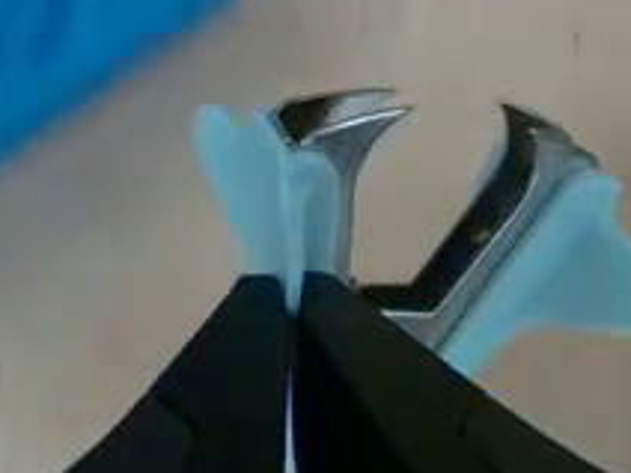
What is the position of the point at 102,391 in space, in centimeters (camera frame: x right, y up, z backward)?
(-4.0, -2.9, -18.1)

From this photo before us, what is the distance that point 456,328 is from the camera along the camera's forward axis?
0.432 feet

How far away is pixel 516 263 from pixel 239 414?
2.65 inches

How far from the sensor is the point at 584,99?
190 mm

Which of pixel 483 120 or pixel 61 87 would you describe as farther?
pixel 483 120

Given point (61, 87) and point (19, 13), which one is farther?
point (19, 13)

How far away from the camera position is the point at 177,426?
0.228 ft

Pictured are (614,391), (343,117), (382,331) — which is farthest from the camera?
(614,391)

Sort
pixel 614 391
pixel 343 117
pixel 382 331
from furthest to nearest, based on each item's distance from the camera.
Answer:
pixel 614 391
pixel 343 117
pixel 382 331

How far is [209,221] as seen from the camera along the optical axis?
183 millimetres

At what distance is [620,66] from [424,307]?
0.275 ft

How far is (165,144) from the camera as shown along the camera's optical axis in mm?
184

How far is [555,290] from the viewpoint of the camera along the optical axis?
13.5cm

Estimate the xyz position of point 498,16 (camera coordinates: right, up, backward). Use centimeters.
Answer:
(3.5, 4.3, -19.0)

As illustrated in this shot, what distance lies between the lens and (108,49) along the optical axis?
0.140 meters

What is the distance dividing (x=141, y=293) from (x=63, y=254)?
0.056 feet

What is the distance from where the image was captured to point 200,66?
185 mm

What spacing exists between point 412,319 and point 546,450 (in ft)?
0.199

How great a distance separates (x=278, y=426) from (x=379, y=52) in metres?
0.129

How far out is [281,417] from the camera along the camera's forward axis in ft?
0.240

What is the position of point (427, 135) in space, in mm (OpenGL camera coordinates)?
(21, 19, -186)

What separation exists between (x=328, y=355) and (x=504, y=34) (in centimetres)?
12.1
